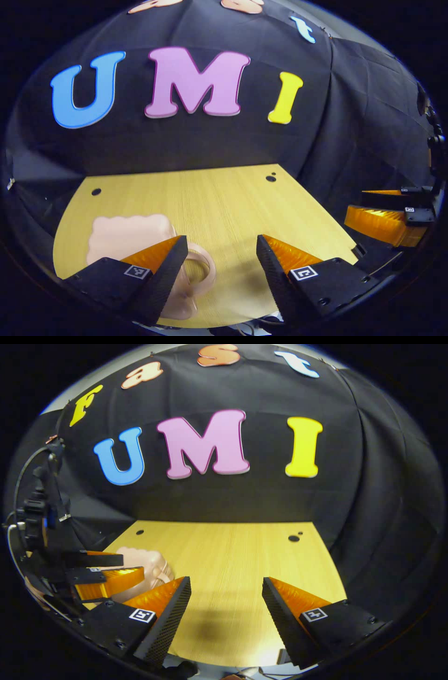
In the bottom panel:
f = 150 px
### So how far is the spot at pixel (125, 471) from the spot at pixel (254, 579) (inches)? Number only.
32.3

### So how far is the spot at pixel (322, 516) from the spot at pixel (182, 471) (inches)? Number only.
29.4

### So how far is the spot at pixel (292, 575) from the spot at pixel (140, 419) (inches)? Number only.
38.3

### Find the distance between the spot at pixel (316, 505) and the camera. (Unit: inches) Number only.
25.5

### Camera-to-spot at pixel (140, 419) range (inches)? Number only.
19.3

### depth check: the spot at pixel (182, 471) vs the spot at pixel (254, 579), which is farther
spot at pixel (182, 471)

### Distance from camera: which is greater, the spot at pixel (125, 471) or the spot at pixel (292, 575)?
spot at pixel (125, 471)

